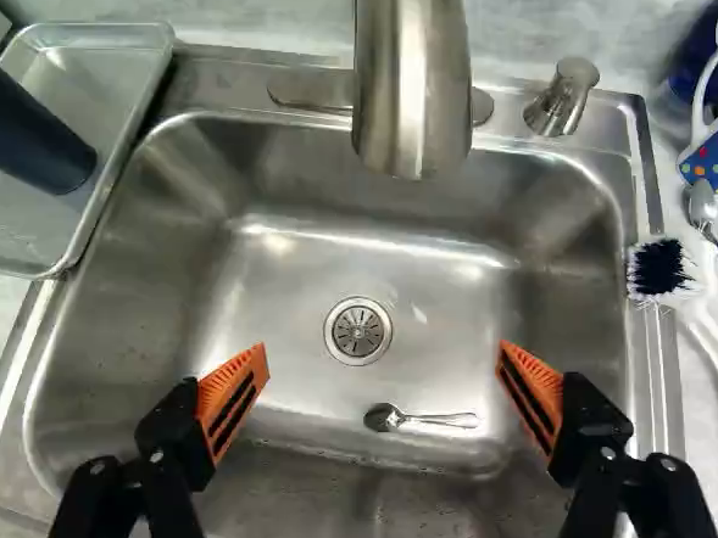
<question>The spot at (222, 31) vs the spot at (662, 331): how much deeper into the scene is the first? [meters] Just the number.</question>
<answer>0.147</answer>
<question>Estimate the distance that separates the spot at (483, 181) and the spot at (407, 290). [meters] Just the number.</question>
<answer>0.201</answer>
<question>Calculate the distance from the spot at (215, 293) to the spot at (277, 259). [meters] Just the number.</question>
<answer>0.111</answer>
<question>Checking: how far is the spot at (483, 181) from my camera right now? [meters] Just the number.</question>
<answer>0.368</answer>
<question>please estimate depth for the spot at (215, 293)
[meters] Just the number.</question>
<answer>0.487</answer>
